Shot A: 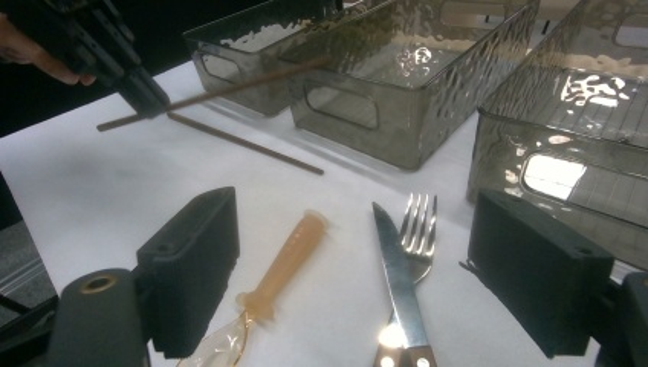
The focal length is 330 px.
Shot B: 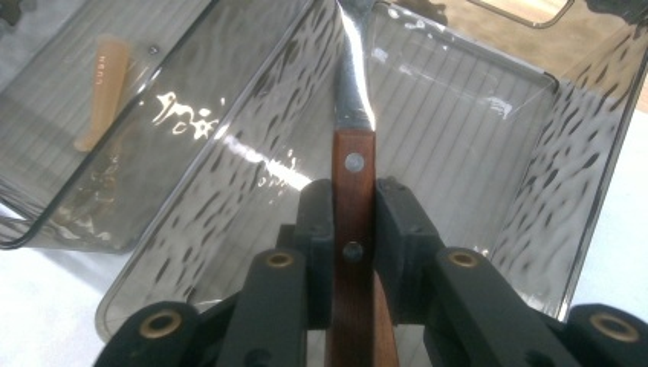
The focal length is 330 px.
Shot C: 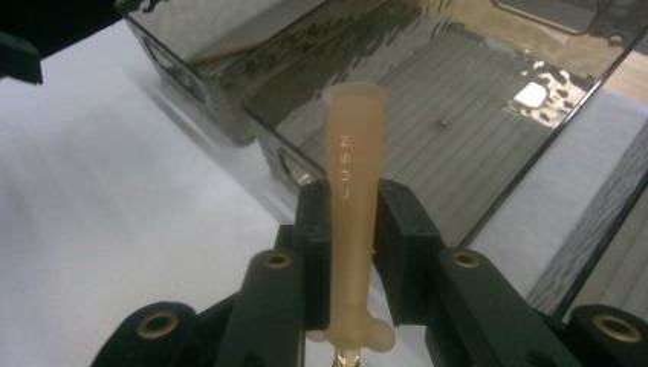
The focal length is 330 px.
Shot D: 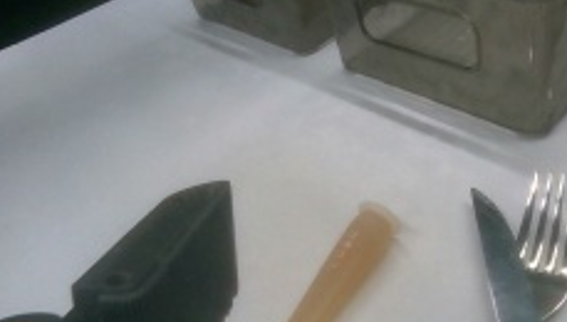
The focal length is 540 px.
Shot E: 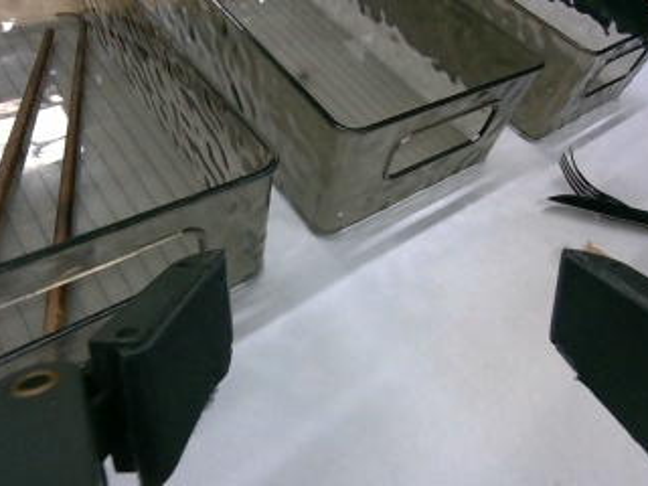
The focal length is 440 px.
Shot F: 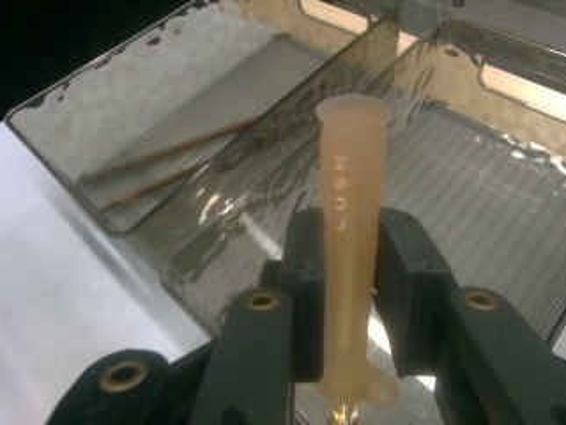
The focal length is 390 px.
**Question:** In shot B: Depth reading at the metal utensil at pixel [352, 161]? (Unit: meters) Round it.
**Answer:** 0.09

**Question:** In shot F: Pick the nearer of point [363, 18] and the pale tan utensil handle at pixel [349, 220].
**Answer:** pale tan utensil handle at pixel [349, 220]

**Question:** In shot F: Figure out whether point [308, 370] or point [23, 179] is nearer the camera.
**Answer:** point [308, 370]

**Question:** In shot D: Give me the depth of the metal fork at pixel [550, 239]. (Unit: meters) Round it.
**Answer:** 0.21

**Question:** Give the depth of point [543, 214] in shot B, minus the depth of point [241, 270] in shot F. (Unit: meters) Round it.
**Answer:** -0.08

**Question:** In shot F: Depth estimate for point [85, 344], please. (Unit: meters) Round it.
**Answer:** 0.26

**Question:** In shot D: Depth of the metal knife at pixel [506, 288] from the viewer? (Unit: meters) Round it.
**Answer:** 0.19

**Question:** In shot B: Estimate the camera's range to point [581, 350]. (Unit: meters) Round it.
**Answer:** 0.05

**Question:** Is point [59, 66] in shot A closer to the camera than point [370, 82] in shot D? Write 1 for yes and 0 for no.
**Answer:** 1

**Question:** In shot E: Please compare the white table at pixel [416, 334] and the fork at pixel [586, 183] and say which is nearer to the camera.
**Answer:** white table

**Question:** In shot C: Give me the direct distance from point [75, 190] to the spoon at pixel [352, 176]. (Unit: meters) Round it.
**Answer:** 0.29

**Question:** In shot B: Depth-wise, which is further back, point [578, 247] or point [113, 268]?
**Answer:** point [113, 268]

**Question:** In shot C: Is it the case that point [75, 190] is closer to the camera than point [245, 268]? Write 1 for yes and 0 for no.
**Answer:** 0

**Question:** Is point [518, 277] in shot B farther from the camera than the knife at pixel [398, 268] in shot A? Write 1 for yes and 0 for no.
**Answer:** 0

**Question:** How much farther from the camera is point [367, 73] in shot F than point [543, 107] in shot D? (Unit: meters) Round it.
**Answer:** 0.04

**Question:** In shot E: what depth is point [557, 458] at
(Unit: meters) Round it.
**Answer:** 0.19

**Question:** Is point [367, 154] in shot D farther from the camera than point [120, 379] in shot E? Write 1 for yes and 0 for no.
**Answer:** 1

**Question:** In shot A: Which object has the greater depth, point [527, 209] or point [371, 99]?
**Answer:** point [371, 99]

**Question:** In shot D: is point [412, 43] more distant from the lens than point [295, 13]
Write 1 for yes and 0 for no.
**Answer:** 0

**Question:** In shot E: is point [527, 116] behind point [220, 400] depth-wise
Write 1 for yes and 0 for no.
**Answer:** 1

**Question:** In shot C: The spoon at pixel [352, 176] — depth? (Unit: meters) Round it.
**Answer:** 0.08

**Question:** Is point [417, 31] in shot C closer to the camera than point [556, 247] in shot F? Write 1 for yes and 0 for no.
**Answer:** 0

